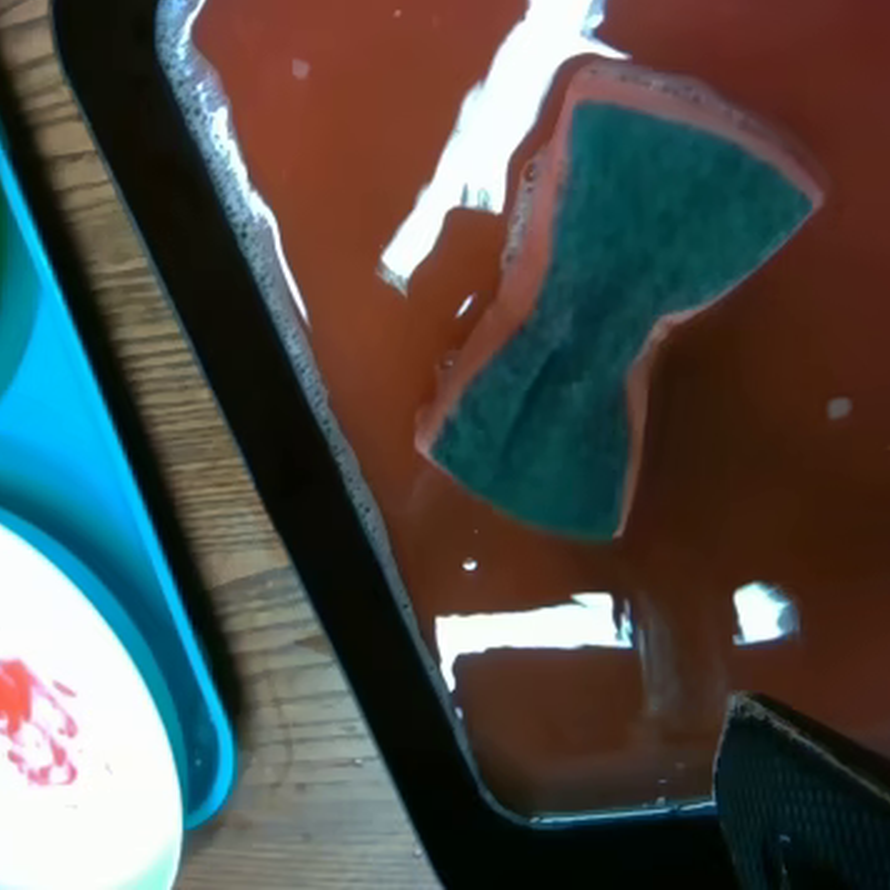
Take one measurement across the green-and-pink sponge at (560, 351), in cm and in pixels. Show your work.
Real span ≈ 9.8 cm
Edge pixels: (475, 493), (714, 94)
Span in the image = √((714 - 475)² + (493 - 94)²) = 465 px
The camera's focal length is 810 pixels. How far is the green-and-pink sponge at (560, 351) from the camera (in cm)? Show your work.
Depth = focal length · real span / span in the image = 810 · 9.8 / 465 = 17.1 cm
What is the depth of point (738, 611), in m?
0.203
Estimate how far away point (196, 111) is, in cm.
19.9
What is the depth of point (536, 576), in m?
0.217
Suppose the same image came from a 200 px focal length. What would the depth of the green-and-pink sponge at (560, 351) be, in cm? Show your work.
Depth = focal length · real span / span in the image = 200 · 9.8 / 465 = 4.2 cm
